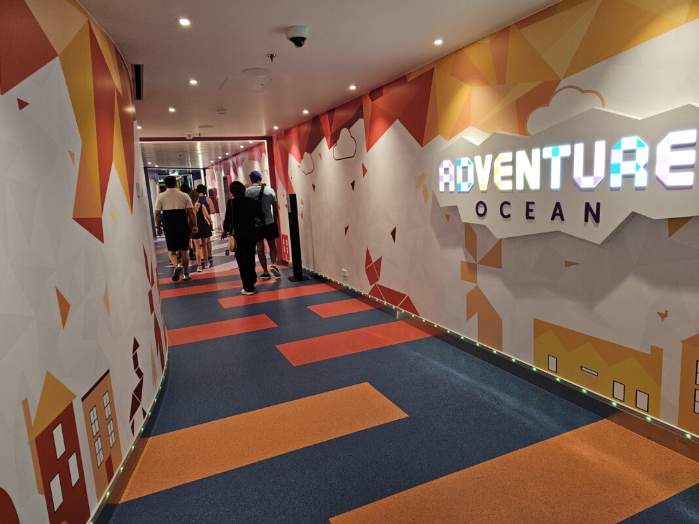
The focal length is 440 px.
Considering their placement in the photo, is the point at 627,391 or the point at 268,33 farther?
the point at 268,33

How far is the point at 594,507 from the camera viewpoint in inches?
83.5

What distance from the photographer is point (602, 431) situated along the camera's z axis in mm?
2740

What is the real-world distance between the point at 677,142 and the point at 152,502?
327 centimetres

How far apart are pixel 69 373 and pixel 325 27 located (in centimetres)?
271

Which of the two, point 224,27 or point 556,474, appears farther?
point 224,27

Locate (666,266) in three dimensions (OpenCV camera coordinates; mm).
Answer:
(1738, 23, 2438)

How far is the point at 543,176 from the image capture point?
10.0 feet

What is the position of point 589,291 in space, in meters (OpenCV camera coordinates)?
(1.56, 0.19, 2.88)

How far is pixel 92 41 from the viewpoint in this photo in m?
2.62

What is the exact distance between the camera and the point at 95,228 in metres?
2.29

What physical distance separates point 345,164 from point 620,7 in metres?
3.93

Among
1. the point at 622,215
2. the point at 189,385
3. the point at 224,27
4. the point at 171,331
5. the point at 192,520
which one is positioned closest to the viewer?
the point at 192,520

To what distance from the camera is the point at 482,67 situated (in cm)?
357

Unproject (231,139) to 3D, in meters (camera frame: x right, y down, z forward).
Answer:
(-2.44, -2.54, 9.20)

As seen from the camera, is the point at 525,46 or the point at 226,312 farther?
the point at 226,312

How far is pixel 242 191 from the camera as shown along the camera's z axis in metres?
6.51

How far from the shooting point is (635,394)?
2686 mm

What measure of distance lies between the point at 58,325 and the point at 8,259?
15.7 inches

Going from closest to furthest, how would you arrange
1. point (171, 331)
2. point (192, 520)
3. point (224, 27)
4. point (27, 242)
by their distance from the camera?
point (27, 242), point (192, 520), point (224, 27), point (171, 331)

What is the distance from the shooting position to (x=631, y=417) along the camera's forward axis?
2717 mm

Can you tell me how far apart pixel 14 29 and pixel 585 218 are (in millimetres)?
3029

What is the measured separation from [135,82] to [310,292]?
3.58 m
